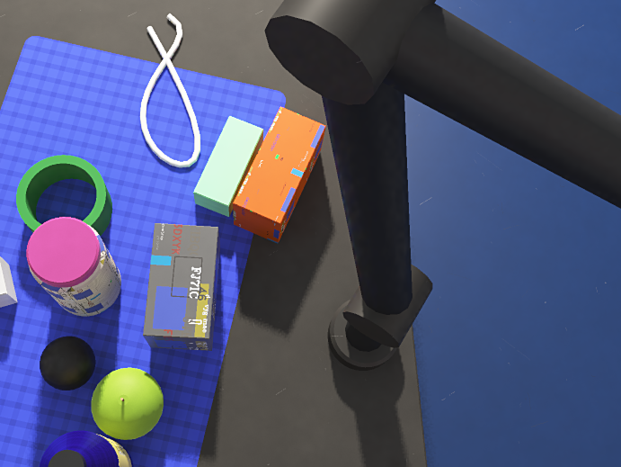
**Question:** Depth estimate for the block at (x=228, y=166), please.
A: 0.96 meters
B: 0.45 meters
C: 0.22 meters
**Answer:** A

**Question:** Compute the norm of the vector from the point at (x=485, y=377) to the block at (x=228, y=166).
A: 0.83 meters
B: 2.60 meters
C: 1.47 meters
**Answer:** A

**Question:** Measure how far the point at (x=602, y=211) and the point at (x=420, y=185) are from each other.
A: 0.26 meters
B: 0.38 meters
C: 0.12 meters
D: 0.17 meters
**Answer:** B

